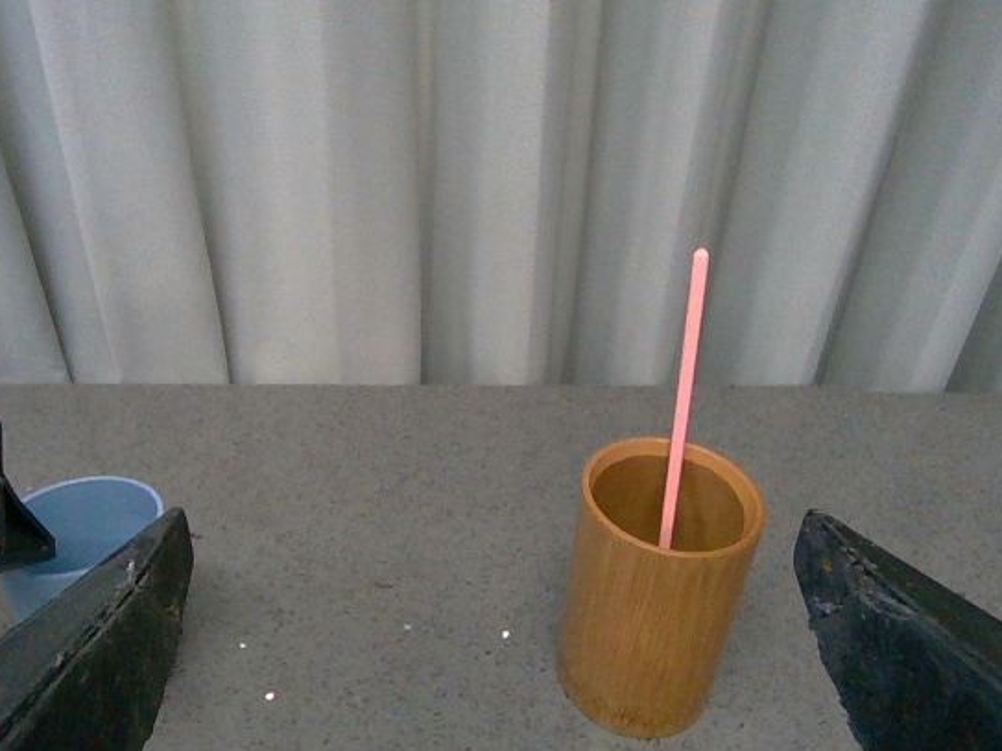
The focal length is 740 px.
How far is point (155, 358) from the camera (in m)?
0.643
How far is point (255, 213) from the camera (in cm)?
58.8
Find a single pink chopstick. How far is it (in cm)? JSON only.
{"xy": [683, 390], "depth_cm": 35.6}
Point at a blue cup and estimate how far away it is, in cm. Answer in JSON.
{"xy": [80, 521], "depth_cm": 37.5}
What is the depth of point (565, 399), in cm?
63.2
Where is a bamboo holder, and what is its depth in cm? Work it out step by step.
Location: (659, 622)
Edges: (570, 576), (737, 600)
Span in the image = √((737 - 570)² + (600 - 576)²) = 169 px
Physical span ≈ 7.4 cm
Distance = focal length × physical span / span in the image = 740 × 7.4 / 169 = 32.4 cm
